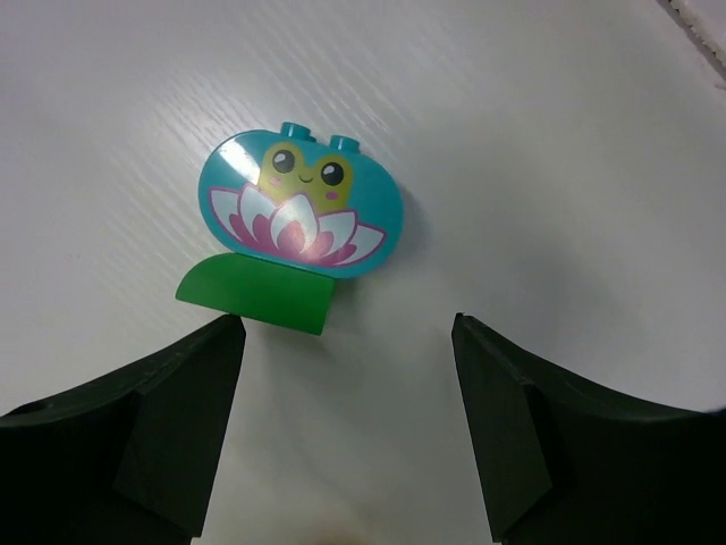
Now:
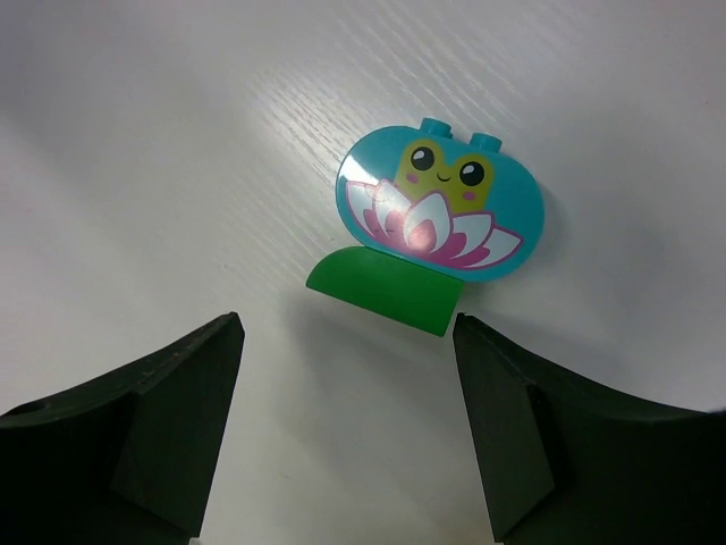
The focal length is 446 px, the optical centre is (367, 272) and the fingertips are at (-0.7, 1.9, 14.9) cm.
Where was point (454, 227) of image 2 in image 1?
[320, 226]
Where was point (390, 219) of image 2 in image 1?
[257, 223]
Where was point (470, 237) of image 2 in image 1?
[336, 235]
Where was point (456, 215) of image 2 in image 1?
[321, 214]
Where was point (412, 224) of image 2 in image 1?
[279, 226]
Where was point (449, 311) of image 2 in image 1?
[324, 309]
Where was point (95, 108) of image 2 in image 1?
out of view
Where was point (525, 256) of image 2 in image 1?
[390, 249]
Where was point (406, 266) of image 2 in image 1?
[277, 268]
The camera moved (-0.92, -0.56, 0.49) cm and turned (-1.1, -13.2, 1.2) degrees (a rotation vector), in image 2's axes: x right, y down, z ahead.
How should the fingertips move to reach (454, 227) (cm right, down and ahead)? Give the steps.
Same point in image 1: (320, 226)
Lens distortion: small
With the camera's turn undone = (320, 226) rotated by (1.1, 13.2, -1.2) degrees = (422, 217)
Shift in x = 422 - 454 = -32 px
Pixels from centre = 422 - 367 = 55 px
Depth = (focal length * move right - pixels from centre * move ahead) / shift = (446 * (-0.92) - 55 * 0.49) / (-32) = (-410.32 - 26.95) / (-32) = -437.27 / (-32) = 13.7 cm
Right of the camera = (x - centre x) * depth / focal length = (454 - 367) * 13.7 / 446 = 2.7 cm
Down from the camera = (y - centre y) * depth / focal length = (227 - 272) * 13.7 / 446 = -1.4 cm
From the fingertips = (right, down, depth) - fingertips = (2.7, -1.4, 13.7) - (-0.7, 1.9, 14.9) = (3.4, -3.3, -1.2) cm
Between the fingers? no
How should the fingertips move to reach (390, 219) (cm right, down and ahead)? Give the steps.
Same point in image 1: (257, 223)
Lens distortion: small
With the camera's turn undone = (257, 223) rotated by (1.1, 13.2, -1.2) degrees = (361, 217)
Shift in x = 361 - 390 = -29 px
Pixels from centre = 361 - 367 = -6 px
Depth = (focal length * move right - pixels from centre * move ahead) / shift = (446 * (-0.92) - (-6) * 0.49) / (-29) = (-410.32 - (-2.94)) / (-29) = -407.38 / (-29) = 14.0 cm
Right of the camera = (x - centre x) * depth / focal length = (390 - 367) * 14.0 / 446 = 0.7 cm
Down from the camera = (y - centre y) * depth / focal length = (219 - 272) * 14.0 / 446 = -1.7 cm
From the fingertips = (right, down, depth) - fingertips = (0.7, -1.7, 14.0) - (-0.7, 1.9, 14.9) = (1.4, -3.6, -0.9) cm
Between the fingers? no
